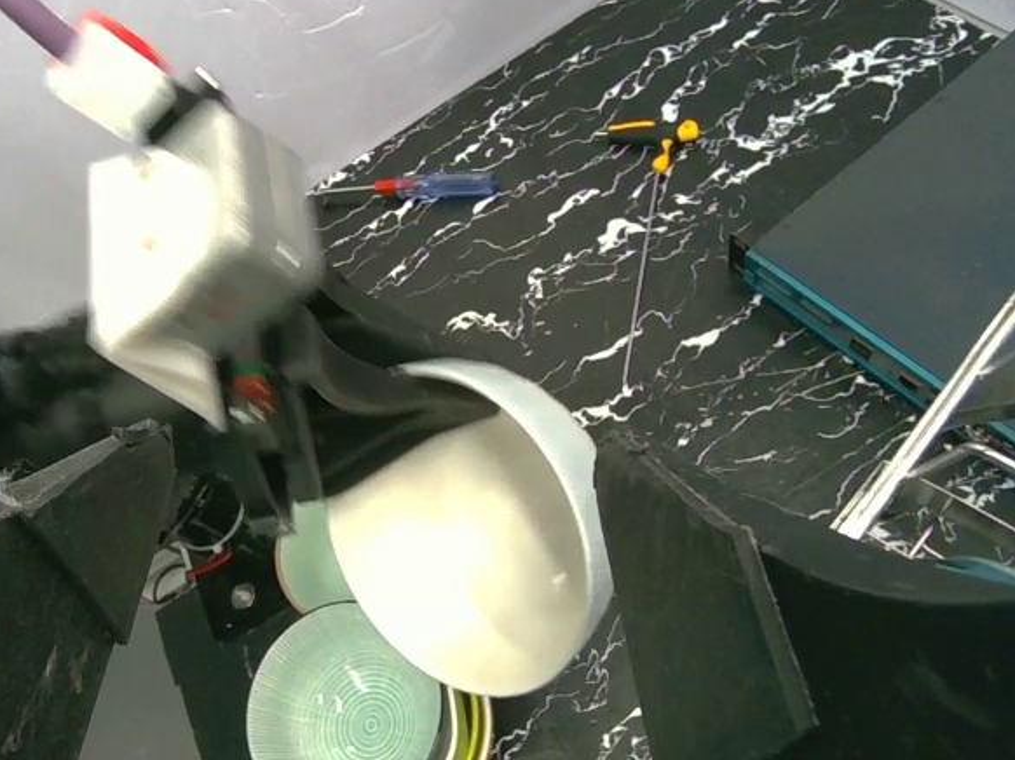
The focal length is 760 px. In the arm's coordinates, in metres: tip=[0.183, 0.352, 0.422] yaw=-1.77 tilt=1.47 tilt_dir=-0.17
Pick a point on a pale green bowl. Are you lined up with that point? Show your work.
Pale green bowl: at (342, 699)
Spot straight below the gripper: (538, 622)
Error right in the image ≈ -0.142 m
Error up in the image ≈ 0.004 m
Image right, in the arm's axes = (cos(yaw), sin(yaw)) = (cos(-1.77), sin(-1.77)) = (-0.198, -0.980)
Image up, in the arm's axes = (-sin(yaw), cos(yaw)) = (0.980, -0.198)
Move = error right · image right + error up · image up = -0.142 · (-0.198, -0.980) + 0.004 · (0.980, -0.198) = (0.032, 0.138) m
Target = tip + move = (0.183, 0.352) + (0.032, 0.138) = (0.215, 0.490) m
Length of the move = √(0.032² + 0.138²) = 0.142 m
Lined up (within 0.02 m)? 0.142 ≥ 0.02, so no
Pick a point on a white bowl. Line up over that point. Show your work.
White bowl: at (464, 532)
Spot straight below the gripper: (538, 622)
Error right in the image ≈ -0.026 m
Error up in the image ≈ 0.039 m
Image right, in the arm's axes = (cos(yaw), sin(yaw)) = (cos(-1.77), sin(-1.77)) = (-0.198, -0.980)
Image up, in the arm's axes = (-sin(yaw), cos(yaw)) = (0.980, -0.198)
Move = error right · image right + error up · image up = -0.026 · (-0.198, -0.980) + 0.039 · (0.980, -0.198) = (0.043, 0.018) m
Target = tip + move = (0.183, 0.352) + (0.043, 0.018) = (0.226, 0.370) m
Length of the move = √(0.043² + 0.018²) = 0.047 m
Lined up before the move (within 0.02 m)? 0.047 ≥ 0.02, so no
